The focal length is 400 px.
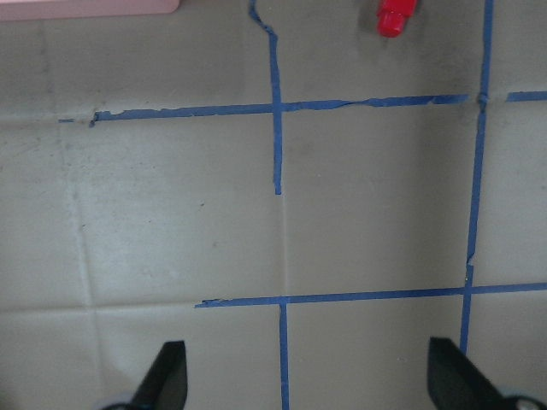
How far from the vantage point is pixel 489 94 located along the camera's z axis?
1.502ft

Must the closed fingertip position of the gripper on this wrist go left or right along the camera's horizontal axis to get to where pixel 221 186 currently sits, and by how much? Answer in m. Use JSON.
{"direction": "left", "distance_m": 0.076}

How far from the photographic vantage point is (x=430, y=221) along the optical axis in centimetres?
49.0

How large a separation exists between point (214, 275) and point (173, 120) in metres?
0.20

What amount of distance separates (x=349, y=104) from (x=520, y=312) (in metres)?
0.35

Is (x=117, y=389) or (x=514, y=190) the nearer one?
(x=514, y=190)

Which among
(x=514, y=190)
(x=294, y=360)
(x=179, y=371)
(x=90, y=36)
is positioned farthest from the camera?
(x=294, y=360)

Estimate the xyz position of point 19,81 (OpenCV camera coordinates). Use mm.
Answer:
(-289, -140, 447)

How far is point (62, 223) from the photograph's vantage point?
1.586 feet

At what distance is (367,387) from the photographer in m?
0.54

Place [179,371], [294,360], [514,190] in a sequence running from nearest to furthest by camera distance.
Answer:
[179,371], [514,190], [294,360]

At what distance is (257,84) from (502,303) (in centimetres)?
41.8

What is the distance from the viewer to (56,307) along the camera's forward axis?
0.51m

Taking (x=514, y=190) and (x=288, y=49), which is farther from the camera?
(x=514, y=190)

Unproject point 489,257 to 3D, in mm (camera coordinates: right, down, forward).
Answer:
(271, 66, 502)

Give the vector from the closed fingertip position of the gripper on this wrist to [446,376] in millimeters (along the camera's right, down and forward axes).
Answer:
(44, -2, -31)

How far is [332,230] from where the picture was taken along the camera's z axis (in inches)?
19.32

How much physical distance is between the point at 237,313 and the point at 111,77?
321 mm

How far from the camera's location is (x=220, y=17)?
0.44m

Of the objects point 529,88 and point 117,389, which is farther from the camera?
point 117,389

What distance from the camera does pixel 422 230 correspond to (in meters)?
0.49

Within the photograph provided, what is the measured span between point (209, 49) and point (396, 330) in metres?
0.42

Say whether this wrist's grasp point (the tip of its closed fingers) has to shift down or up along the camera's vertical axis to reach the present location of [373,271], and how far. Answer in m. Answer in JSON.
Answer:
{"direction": "down", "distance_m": 0.026}

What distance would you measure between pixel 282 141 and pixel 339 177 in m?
0.08

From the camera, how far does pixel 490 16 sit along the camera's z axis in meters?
0.44

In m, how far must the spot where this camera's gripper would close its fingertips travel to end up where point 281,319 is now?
0.37

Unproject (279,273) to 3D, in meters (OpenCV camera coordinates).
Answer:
(0.006, 0.087, 0.502)
